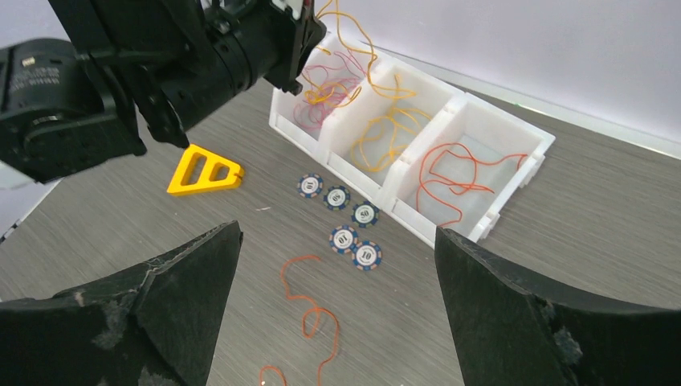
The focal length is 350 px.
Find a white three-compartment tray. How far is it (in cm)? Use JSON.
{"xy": [466, 122], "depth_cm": 47.9}
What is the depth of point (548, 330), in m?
0.069
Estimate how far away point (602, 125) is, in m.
0.476
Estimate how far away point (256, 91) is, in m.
0.650
